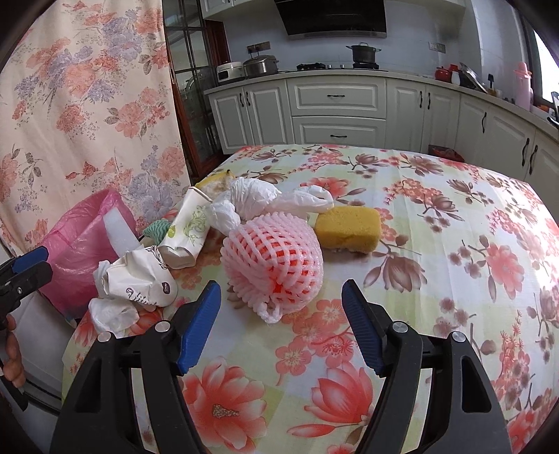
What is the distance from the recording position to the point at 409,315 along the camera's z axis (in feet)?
0.50

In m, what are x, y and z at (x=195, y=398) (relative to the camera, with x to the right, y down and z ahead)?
(-0.070, 0.138, 0.128)

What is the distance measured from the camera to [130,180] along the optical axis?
0.51 meters

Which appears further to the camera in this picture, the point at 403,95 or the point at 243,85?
the point at 243,85

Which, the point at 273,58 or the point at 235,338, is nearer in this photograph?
the point at 235,338

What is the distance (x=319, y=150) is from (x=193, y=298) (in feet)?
1.25

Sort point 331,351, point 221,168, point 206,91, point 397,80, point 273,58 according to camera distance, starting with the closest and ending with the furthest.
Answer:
point 331,351
point 221,168
point 397,80
point 273,58
point 206,91

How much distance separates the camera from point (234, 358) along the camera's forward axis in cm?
15.5

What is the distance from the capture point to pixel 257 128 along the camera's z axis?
5.607ft

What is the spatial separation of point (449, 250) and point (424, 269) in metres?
0.05

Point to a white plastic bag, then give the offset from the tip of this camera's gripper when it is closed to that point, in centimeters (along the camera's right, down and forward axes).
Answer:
(258, 199), offset (-2.5, -7.1, 10.3)

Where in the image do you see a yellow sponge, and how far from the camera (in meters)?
[349,227], 0.205 meters

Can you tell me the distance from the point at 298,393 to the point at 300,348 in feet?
0.13

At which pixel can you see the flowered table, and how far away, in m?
(454, 265), 0.176 m

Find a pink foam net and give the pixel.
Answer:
[276,258]

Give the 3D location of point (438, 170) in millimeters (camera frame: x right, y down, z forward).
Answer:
(304, -115, 322)

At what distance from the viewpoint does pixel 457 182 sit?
0.29 metres

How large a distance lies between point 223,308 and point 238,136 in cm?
191.5

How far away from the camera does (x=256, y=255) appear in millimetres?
155

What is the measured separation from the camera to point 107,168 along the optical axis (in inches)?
16.45

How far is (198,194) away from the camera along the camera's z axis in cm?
25.9
